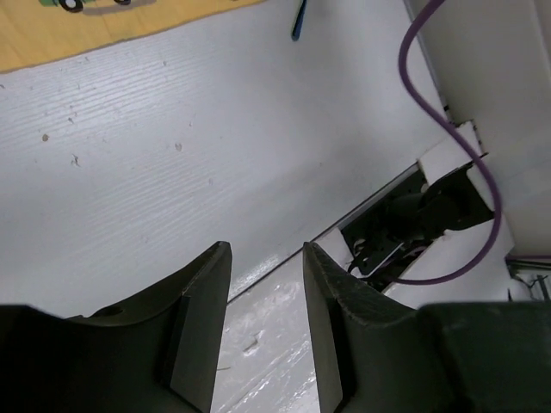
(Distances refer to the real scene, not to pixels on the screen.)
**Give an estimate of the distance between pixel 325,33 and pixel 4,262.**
43.6 centimeters.

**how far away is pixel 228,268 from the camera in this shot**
14.8 centimeters.

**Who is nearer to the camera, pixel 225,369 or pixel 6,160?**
Pixel 6,160.

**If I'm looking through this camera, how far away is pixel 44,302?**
25.9 centimeters.

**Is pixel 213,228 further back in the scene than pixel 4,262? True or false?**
True.

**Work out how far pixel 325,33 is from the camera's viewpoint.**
45.1 centimeters.

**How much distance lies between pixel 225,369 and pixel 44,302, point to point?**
17.1 centimeters.

